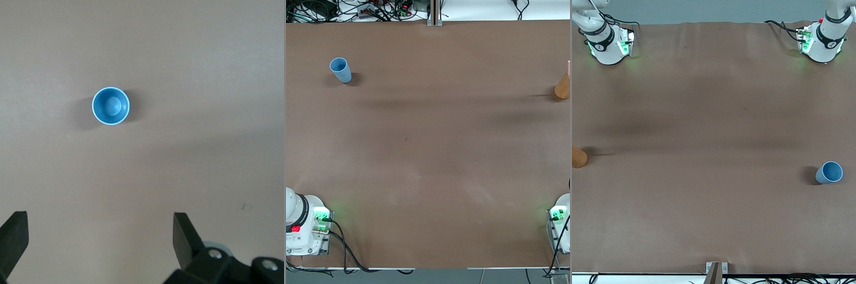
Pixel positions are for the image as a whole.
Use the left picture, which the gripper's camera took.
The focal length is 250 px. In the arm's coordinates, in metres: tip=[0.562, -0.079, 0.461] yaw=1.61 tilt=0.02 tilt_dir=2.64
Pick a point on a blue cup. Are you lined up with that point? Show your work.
Blue cup: at (111, 106)
Where the gripper would land: (110, 145)
Gap right in the picture: about 0.007 m
Gap up in the picture: about 0.099 m
Picture right, in the arm's axes = (cos(yaw), sin(yaw)) = (cos(1.61), sin(1.61)) = (-0.039, 0.999)
Picture up, in the arm's axes = (-sin(yaw), cos(yaw)) = (-0.999, -0.039)
Move = gap right * picture right + gap up * picture up = 0.007 * (-0.039, 0.999) + 0.099 * (-0.999, -0.039) = (-0.099, 0.003) m
Target = tip + move = (0.562, -0.079) + (-0.099, 0.003) = (0.463, -0.076) m
Distance to move = sqrt((-0.099)^2 + 0.003^2) = 0.099 m
Lined up (within 0.02 m)? 0.099 >= 0.02, so no
